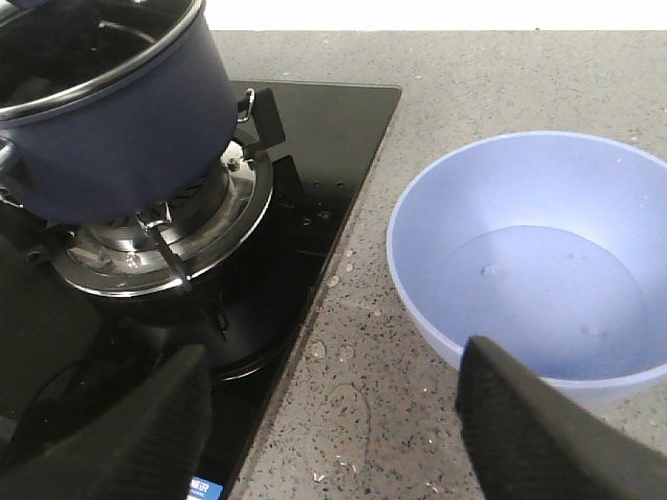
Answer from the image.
For this photo, is the point at <300, 379> or the point at <242, 32> closer to the camera?

point at <300, 379>

Farther one, the point at <141, 271> or the point at <424, 404>?

point at <141, 271>

Depth to the point at <592, 345>, please. (in centimetres) Leave out the unit.

25.8

Say the depth of the point at <248, 454>. (in centimetres) Leave out the unit.

26.7

I want to know how far the point at <60, 174> is from the camera. (in centimetres) Leave out the unit.

27.2

